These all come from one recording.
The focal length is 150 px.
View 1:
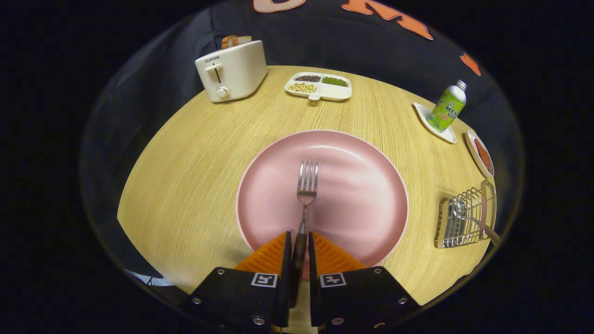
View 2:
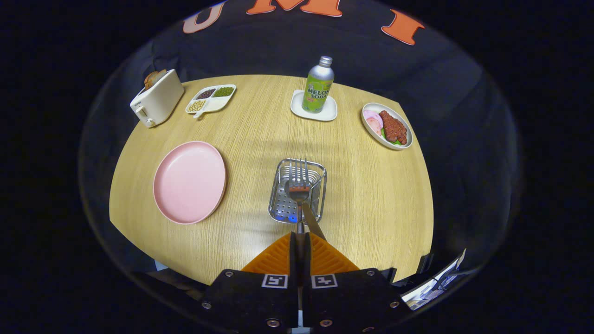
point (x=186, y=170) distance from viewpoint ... 28.5cm
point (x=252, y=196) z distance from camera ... 29.6cm
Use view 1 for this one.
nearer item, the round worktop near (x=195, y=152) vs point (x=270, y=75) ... The round worktop near (x=195, y=152)
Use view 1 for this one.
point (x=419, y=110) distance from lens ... 28.8cm
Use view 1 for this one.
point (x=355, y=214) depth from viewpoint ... 17.2cm
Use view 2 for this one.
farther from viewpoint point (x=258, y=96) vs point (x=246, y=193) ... Point (x=258, y=96)
